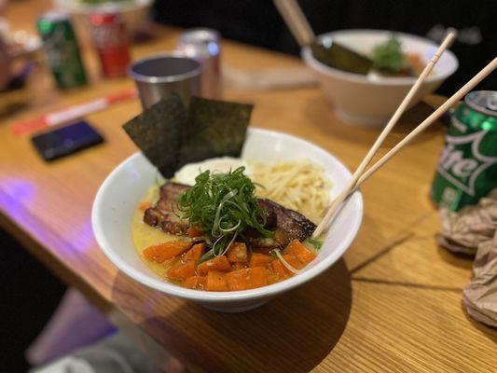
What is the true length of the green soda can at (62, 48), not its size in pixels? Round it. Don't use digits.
Eleven centimetres.
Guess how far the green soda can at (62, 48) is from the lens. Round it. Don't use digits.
Eighty centimetres.
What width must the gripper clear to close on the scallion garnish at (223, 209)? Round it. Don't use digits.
Seven centimetres.
